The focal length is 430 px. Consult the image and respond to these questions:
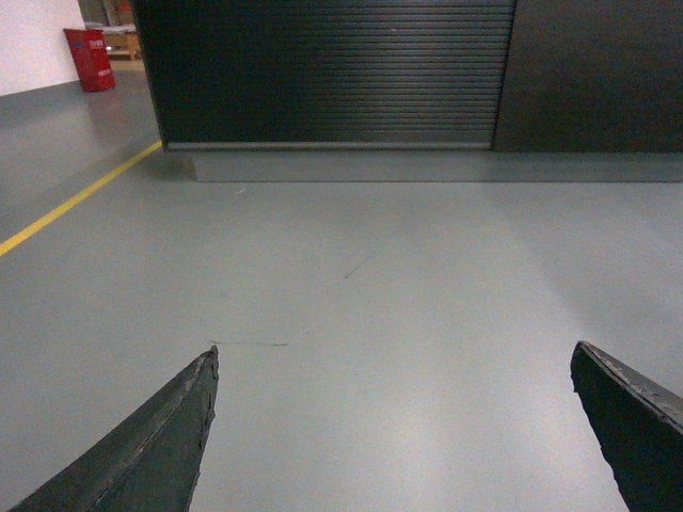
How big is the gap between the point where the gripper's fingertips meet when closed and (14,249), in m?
1.645

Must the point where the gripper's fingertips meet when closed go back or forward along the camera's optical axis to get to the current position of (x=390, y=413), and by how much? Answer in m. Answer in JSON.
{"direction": "forward", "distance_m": 0.704}

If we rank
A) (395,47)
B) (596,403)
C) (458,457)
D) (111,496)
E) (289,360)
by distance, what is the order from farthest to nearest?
(395,47), (289,360), (458,457), (596,403), (111,496)

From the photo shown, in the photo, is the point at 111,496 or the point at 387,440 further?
the point at 387,440

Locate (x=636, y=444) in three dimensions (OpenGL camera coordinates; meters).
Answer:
(0.053, -0.034, -0.079)

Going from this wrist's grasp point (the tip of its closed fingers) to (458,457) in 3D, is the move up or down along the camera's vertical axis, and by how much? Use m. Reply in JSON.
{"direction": "down", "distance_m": 0.305}

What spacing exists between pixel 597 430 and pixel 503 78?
68.17 inches

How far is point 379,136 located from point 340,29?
1.320 ft

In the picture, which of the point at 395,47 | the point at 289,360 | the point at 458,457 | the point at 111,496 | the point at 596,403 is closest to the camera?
the point at 111,496

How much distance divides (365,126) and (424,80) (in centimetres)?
27.4

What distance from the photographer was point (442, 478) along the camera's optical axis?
0.694 meters

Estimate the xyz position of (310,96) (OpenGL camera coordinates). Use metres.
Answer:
(-0.153, 0.644, -1.626)

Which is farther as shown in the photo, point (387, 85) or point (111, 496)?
point (387, 85)

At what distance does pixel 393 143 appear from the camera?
170.4 centimetres

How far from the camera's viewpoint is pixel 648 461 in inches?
3.03

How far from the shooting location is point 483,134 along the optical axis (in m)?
1.678

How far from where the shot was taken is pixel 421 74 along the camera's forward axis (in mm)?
1578

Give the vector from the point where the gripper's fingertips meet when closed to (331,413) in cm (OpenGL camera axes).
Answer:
(-4.4, -25.7, -70.4)

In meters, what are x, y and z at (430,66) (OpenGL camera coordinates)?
(0.296, 0.731, -1.564)

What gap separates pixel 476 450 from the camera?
2.418ft

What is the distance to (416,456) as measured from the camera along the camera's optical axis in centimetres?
72.8

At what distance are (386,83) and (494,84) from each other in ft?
1.318

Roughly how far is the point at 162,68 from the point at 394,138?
91.5 cm

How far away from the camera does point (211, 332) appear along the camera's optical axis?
100.4 cm

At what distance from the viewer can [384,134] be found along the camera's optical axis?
5.541 feet

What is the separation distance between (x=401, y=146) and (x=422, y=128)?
10.4 cm

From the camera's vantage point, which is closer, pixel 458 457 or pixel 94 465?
pixel 94 465
